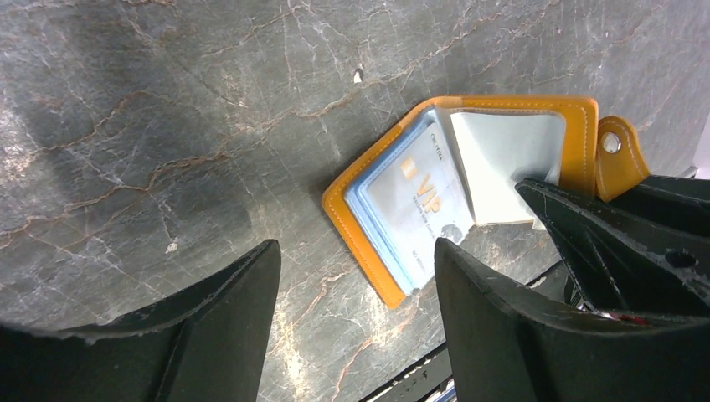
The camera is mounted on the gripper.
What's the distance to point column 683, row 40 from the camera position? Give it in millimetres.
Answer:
379
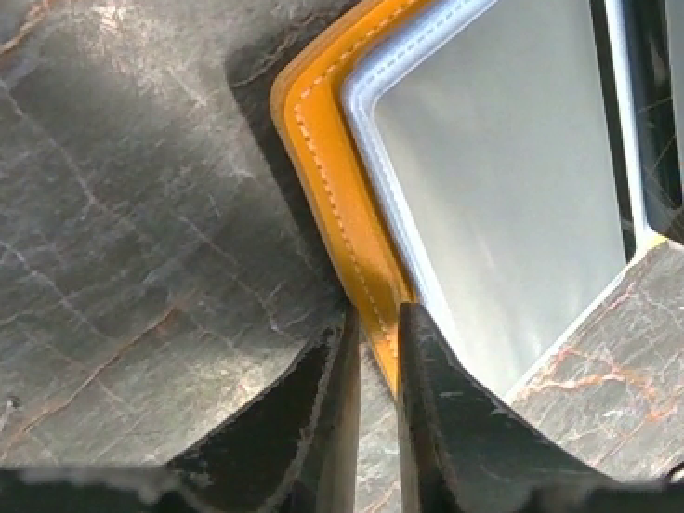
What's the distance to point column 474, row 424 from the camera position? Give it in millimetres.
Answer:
90
